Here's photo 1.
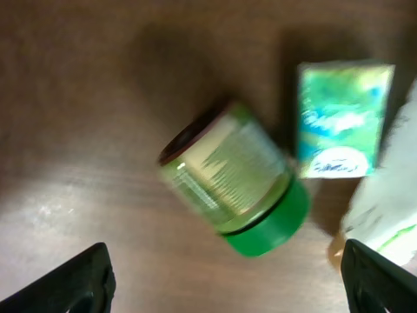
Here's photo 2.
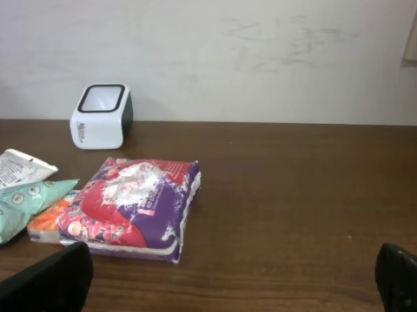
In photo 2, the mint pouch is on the left.
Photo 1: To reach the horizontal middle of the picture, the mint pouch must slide left.
